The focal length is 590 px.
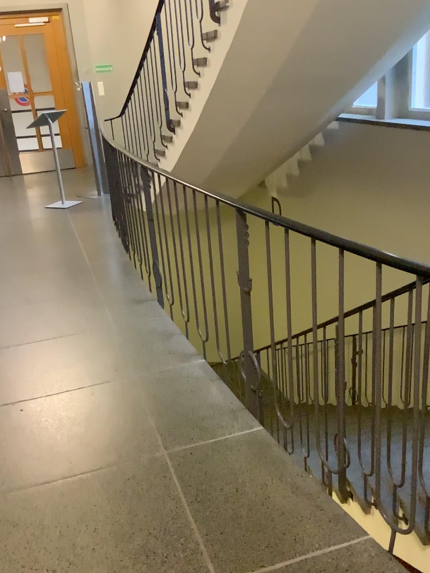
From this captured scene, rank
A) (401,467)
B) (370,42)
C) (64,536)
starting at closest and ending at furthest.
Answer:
(64,536)
(401,467)
(370,42)

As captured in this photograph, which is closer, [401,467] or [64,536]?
[64,536]

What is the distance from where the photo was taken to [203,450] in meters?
2.31

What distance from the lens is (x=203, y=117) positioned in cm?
494

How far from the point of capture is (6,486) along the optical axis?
218 cm

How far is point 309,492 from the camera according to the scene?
2.03 m

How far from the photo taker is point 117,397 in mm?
2746

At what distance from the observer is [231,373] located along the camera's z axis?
2.86 m

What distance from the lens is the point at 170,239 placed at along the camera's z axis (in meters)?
3.24

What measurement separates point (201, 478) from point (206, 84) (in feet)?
10.7

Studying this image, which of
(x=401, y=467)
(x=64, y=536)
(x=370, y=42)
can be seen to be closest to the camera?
(x=64, y=536)

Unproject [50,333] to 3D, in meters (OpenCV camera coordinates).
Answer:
(-0.97, 0.28, 3.49)

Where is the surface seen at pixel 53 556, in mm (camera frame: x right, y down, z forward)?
(-506, 846, 1846)

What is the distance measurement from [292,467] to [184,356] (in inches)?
42.7

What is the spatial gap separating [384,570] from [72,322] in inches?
95.7

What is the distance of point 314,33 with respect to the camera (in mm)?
3778

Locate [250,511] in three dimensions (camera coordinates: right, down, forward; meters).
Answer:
(0.12, 0.75, 1.98)

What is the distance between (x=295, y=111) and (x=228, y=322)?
2.78m

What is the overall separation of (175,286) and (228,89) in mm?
1963

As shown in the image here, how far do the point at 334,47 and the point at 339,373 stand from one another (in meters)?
2.51

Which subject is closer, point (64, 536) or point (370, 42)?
point (64, 536)

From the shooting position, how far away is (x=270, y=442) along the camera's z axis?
91.9 inches
